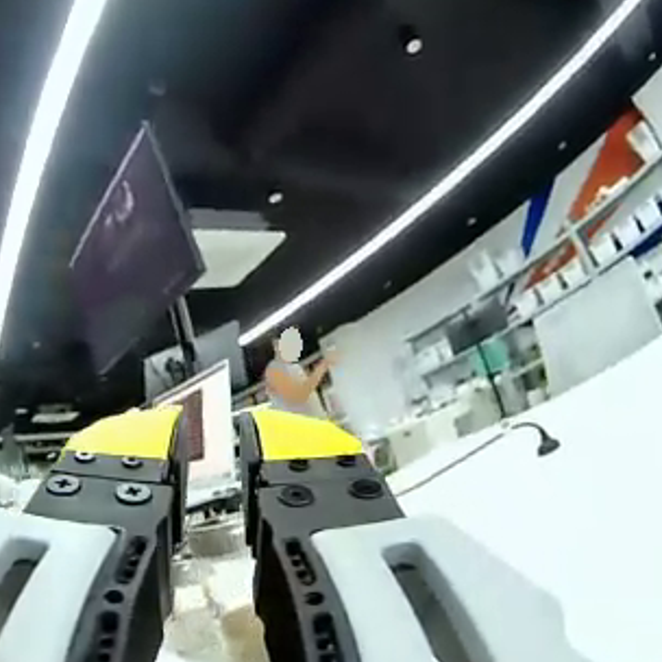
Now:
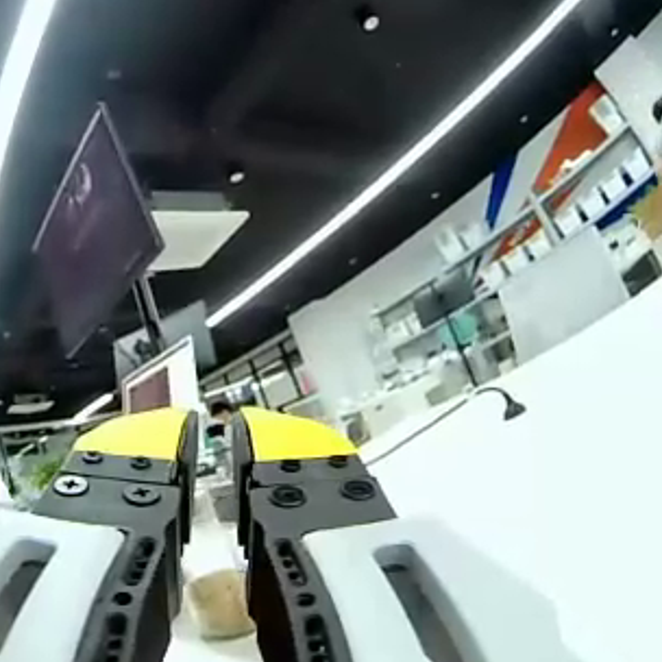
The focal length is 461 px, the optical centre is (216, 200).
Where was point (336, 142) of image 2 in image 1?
[375, 165]
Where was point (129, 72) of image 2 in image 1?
[173, 89]
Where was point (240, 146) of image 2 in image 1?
[279, 167]
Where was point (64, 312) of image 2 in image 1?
[99, 329]
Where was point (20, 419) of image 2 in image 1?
[44, 428]
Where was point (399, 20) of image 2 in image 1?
[441, 43]
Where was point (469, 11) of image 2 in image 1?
[509, 35]
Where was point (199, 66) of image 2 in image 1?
[240, 85]
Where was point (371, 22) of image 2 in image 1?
[414, 45]
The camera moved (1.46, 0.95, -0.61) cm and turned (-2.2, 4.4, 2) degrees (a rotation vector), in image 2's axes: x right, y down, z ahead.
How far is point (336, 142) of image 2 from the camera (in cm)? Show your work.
In image 1: (375, 165)
Lens distortion: too large to triangulate
Depth by eye ≈ 385.9 cm
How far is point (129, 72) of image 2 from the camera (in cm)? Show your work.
In image 1: (173, 89)
Lens distortion: small
Without the rotation = (173, 89) rotated by (2.2, -4.4, -2) degrees = (132, 71)
Parallax in x = 132 - 129 = 3 px, too small to triangulate
Depth by eye ≈ 271.5 cm
